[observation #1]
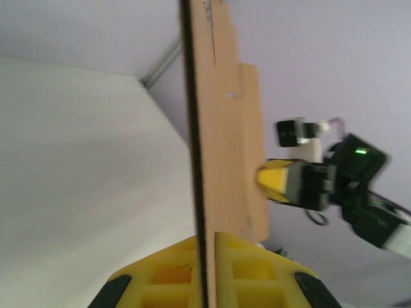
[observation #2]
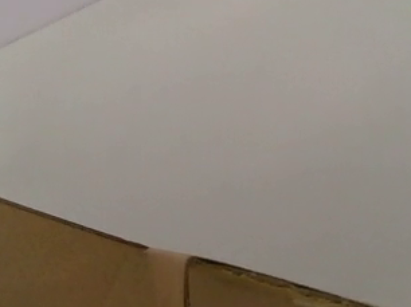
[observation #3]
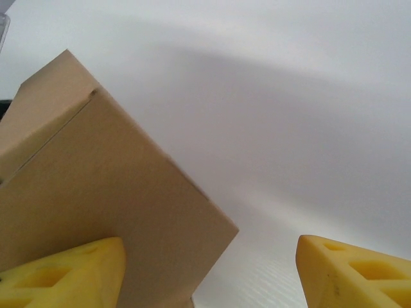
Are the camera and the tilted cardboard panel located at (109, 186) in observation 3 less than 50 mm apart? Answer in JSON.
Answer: {"estimate": false}
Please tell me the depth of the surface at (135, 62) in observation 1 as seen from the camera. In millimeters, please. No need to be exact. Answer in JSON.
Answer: {"estimate_mm": 754}
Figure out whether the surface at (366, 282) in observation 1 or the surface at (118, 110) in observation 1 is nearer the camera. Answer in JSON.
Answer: {"estimate": "surface at (118, 110) in observation 1"}
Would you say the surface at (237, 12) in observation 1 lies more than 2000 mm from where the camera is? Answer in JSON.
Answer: {"estimate": false}
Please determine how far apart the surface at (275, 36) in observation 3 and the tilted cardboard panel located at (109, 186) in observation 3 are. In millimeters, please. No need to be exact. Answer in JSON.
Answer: {"estimate_mm": 274}
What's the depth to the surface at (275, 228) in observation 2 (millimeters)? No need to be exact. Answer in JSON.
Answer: {"estimate_mm": 342}
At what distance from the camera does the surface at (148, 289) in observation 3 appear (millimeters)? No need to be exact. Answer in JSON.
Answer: {"estimate_mm": 111}
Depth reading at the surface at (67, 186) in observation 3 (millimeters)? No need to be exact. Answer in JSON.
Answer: {"estimate_mm": 77}
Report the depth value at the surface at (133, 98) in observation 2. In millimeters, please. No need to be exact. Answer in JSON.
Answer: {"estimate_mm": 407}
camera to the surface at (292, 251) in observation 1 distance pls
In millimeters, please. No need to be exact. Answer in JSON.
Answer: {"estimate_mm": 828}
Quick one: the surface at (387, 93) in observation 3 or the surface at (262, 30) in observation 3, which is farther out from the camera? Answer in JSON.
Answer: {"estimate": "surface at (262, 30) in observation 3"}
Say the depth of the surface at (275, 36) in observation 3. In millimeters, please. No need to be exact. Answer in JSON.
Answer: {"estimate_mm": 287}
